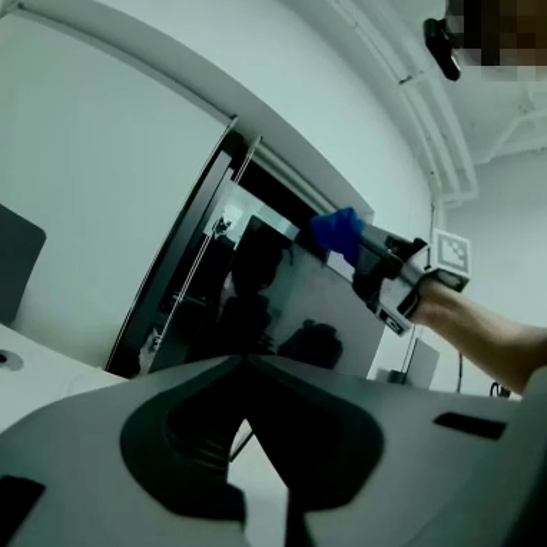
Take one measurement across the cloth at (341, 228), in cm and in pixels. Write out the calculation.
Real size ≈ 8.5 cm
Opposite edges: (328, 251), (353, 209)
Size in the image = √((353 - 328)² + (251 - 209)²) = 49 px
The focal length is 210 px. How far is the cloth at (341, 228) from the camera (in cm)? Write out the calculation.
Depth = focal length × real size / size in the image = 210 × 8.5 / 49 = 36.4 cm
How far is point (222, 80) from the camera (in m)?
0.685
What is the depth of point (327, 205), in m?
1.122
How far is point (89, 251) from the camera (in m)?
0.583
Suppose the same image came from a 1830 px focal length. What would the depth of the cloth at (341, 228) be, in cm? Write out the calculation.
Depth = focal length × real size / size in the image = 1830 × 8.5 / 49 = 317.4 cm
